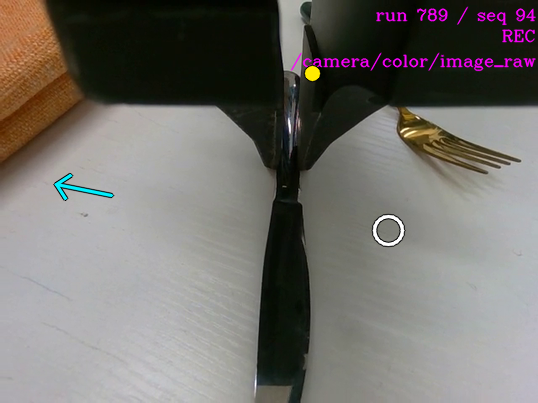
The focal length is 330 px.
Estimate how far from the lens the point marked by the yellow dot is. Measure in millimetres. Close to 95 mm.
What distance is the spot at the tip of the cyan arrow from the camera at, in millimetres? I'd estimate 137 mm.
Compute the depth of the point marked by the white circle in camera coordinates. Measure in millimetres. It's about 127 mm away.
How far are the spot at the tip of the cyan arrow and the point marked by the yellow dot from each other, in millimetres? The distance is about 115 mm.
